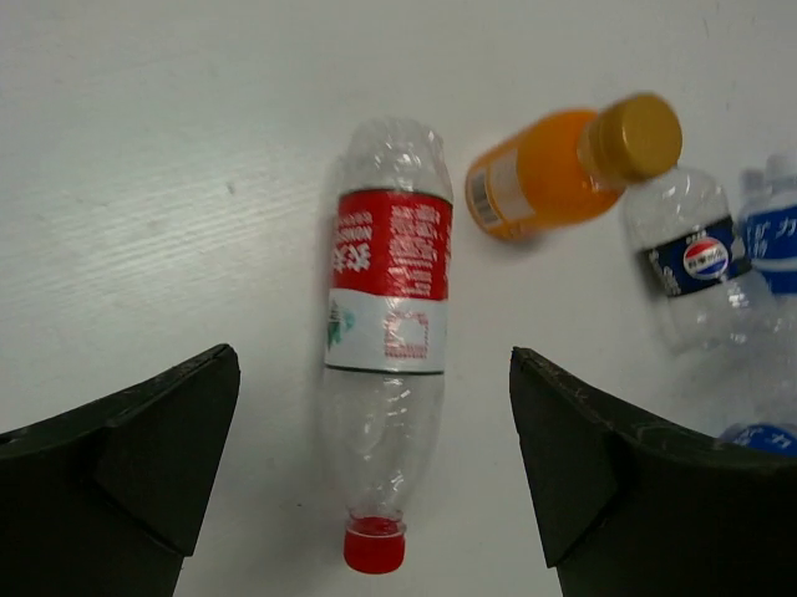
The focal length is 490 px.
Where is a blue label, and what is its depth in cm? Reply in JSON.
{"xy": [706, 258], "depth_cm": 32.6}
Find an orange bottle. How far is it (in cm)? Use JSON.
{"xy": [563, 171], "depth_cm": 24.3}
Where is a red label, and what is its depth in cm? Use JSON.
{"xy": [391, 251], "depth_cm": 23.3}
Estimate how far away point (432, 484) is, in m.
0.301
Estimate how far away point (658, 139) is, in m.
0.220
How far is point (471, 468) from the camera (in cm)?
31.2
